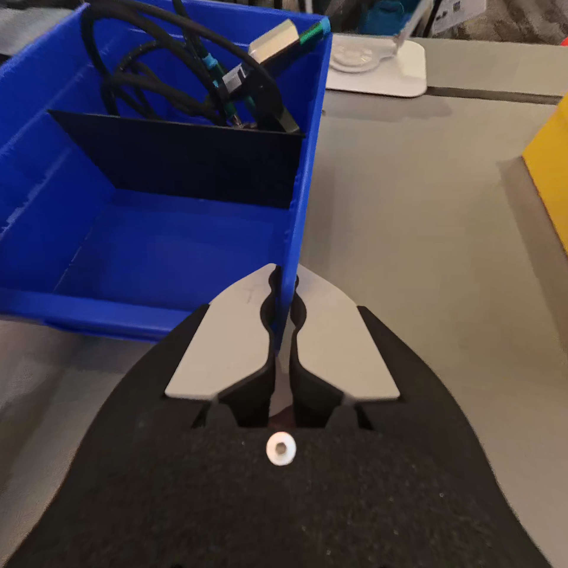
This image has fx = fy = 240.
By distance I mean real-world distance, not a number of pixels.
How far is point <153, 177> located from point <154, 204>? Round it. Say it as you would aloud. one inch
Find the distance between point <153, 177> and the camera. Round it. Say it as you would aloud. nine inches
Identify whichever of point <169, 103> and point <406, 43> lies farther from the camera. point <406, 43>
